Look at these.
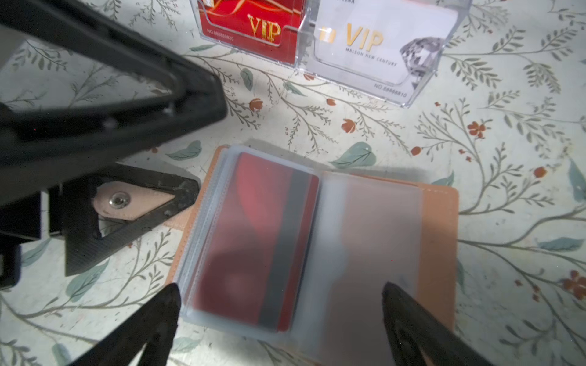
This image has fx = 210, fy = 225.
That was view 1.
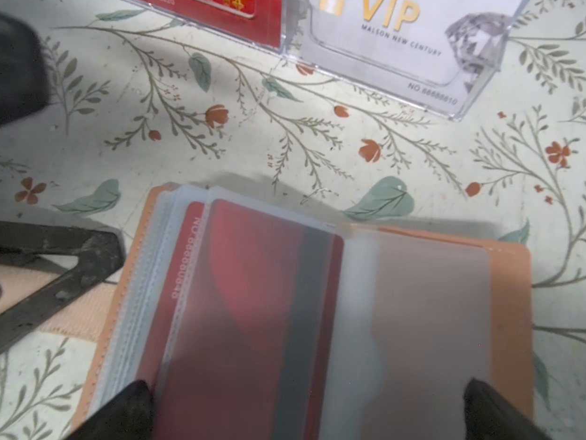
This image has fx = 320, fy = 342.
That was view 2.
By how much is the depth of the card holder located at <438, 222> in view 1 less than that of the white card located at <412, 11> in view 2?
3.0 centimeters
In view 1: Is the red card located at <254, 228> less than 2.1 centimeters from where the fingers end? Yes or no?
No
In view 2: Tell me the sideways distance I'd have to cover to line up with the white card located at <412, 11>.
Right by 4.7 centimeters
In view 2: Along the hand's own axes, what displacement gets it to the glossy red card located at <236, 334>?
Left by 2.3 centimeters, then up by 1.0 centimeters, then forward by 1.5 centimeters
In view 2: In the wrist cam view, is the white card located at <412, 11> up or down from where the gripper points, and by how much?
Up by 10.1 centimeters
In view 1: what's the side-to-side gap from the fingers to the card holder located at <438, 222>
Right by 8.5 centimeters
